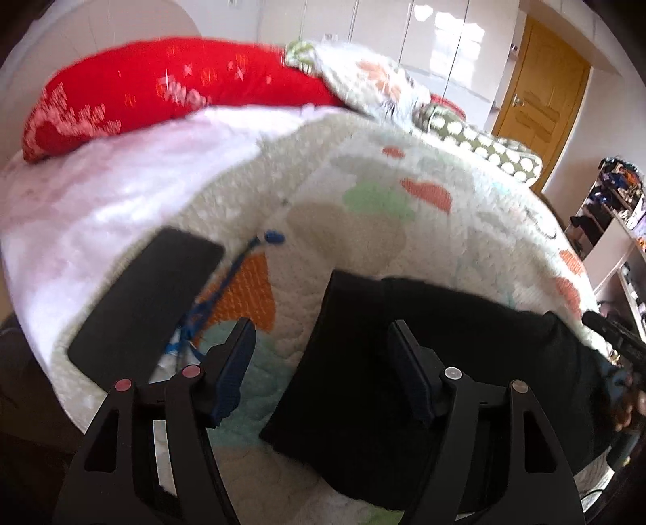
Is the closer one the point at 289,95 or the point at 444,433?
the point at 444,433

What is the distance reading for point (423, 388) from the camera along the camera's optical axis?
0.070 m

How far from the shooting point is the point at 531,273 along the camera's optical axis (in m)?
0.265

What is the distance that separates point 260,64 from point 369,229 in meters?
0.537

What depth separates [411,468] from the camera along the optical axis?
8.9cm

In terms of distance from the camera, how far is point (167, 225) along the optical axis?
0.734ft

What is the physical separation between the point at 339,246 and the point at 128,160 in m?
0.415

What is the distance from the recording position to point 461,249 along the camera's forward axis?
0.268 m

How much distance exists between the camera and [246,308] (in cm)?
17.7

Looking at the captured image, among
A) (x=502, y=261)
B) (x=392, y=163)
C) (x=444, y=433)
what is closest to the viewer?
(x=444, y=433)

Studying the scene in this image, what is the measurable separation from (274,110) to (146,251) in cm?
46.6

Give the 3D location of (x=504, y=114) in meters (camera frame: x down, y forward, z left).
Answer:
(-1.614, 1.753, -1.988)

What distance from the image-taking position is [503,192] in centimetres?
43.7

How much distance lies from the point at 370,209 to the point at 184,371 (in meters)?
0.267

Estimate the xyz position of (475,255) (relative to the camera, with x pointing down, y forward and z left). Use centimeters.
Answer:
(-1.1, 26.6, -19.3)

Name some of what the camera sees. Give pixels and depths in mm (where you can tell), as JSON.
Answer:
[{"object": "red pillow", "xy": [162, 92], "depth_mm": 375}, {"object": "black pants", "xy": [478, 337]}, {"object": "floral pillow", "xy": [363, 85], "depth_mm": 517}, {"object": "blue cord", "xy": [233, 270]}, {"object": "green dotted cushion", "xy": [485, 149], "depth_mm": 542}, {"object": "dark phone", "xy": [145, 299], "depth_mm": 155}]

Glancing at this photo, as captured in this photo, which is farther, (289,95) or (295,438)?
(289,95)

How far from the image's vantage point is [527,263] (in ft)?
0.912
